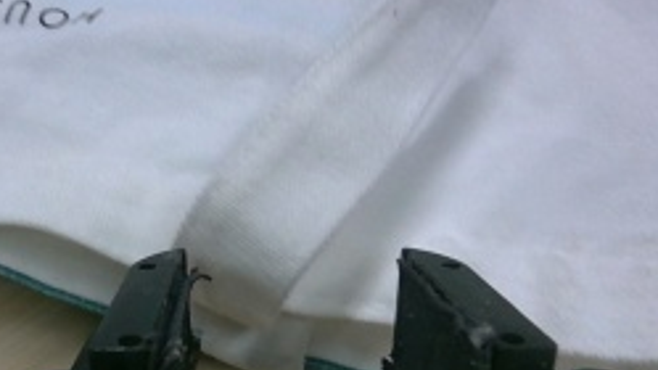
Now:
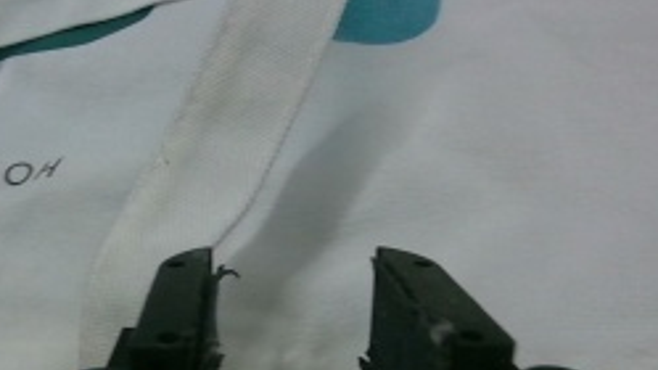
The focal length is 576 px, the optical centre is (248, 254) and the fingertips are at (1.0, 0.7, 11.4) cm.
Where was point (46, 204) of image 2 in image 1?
[80, 48]
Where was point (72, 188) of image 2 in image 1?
[110, 37]
